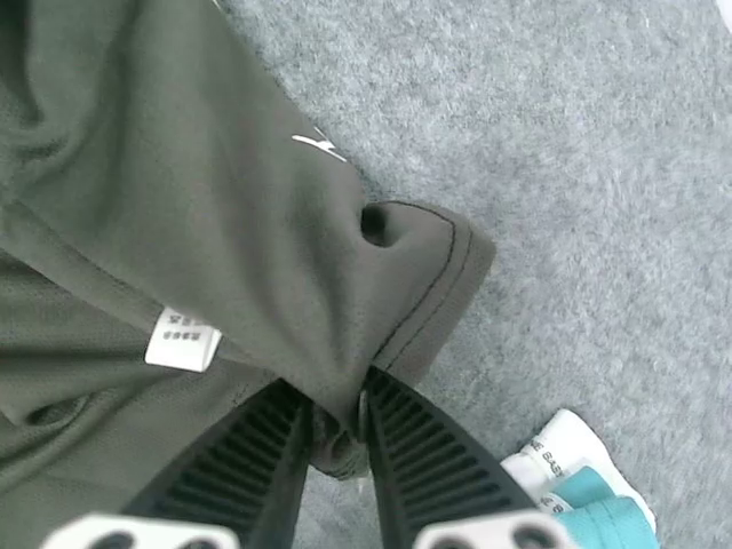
how far away is the spot at pixel column 615, row 217 from the camera in this shot
(in mm) Answer: About 244 millimeters
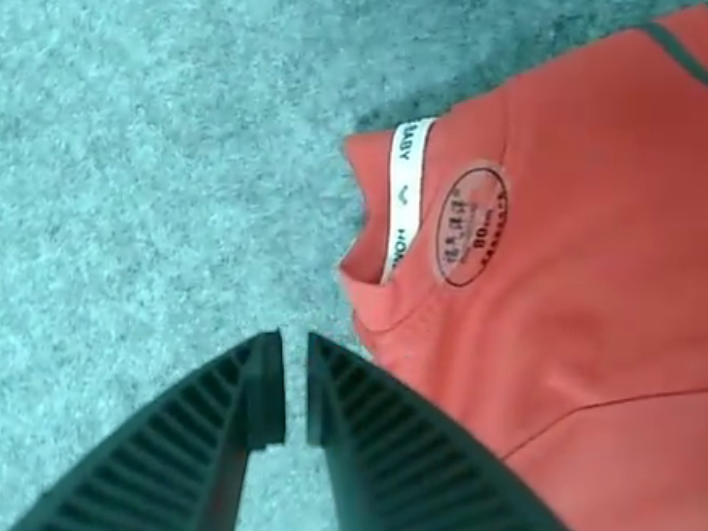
how far away is the neck label at column 403, row 202 from the camera in this shot
(in mm) Answer: About 212 millimeters
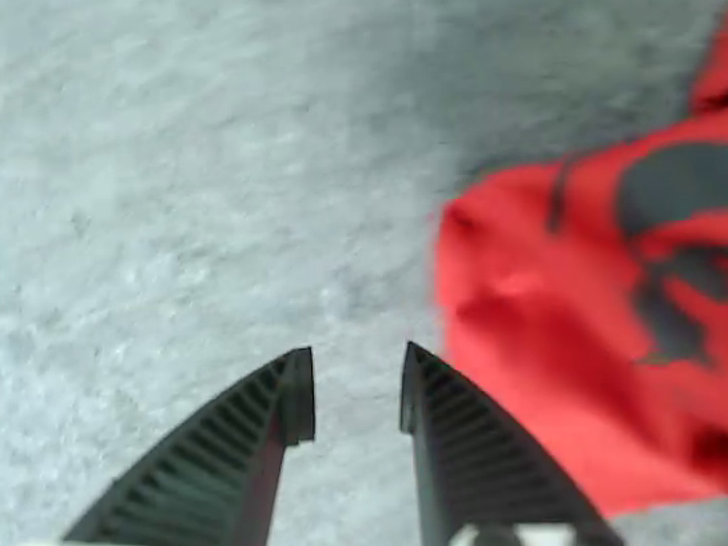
how far away is the spot at pixel column 490, row 31 from the camera in this shot
(in mm) Answer: About 179 millimeters
